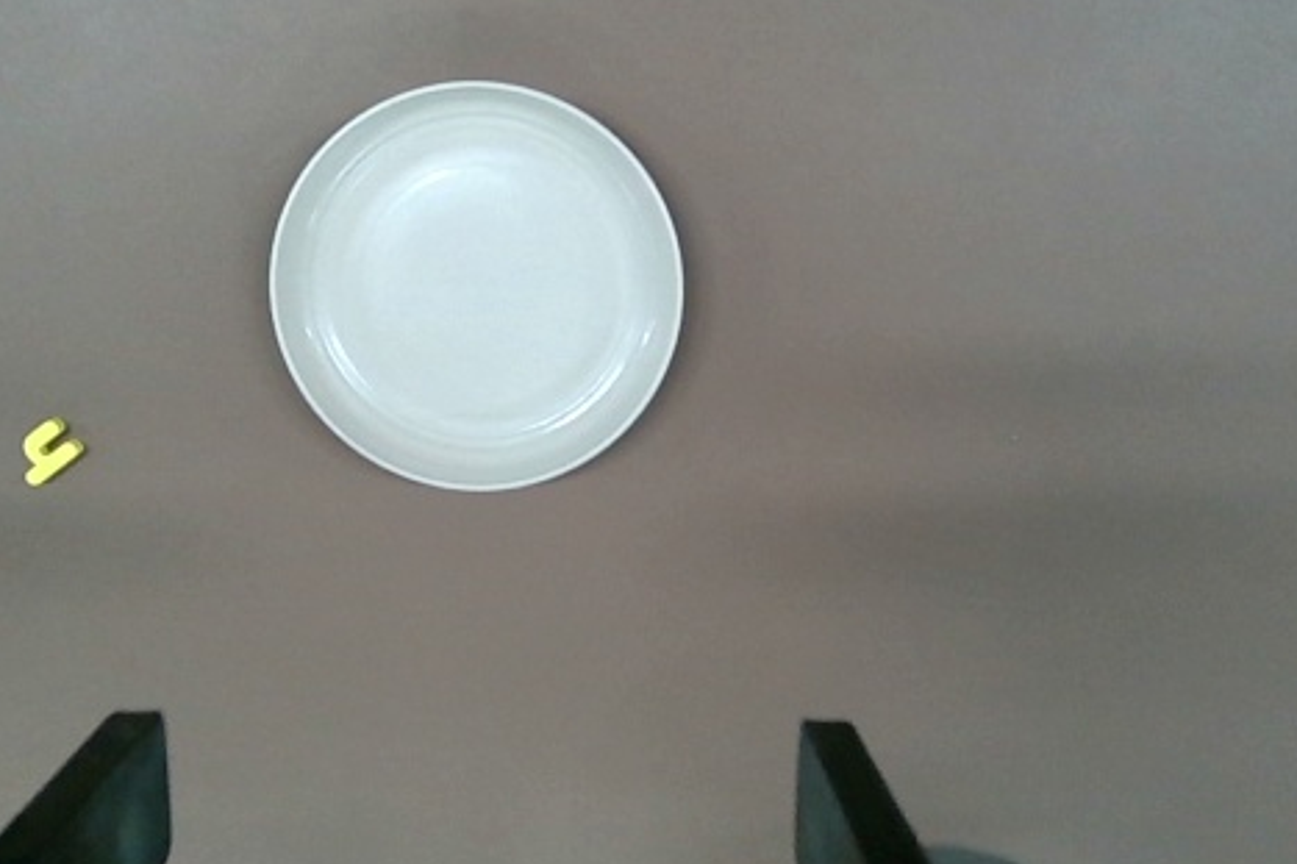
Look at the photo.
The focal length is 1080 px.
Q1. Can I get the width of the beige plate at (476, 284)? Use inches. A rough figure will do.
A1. 8 in

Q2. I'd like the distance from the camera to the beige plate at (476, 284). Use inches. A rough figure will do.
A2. 21 in

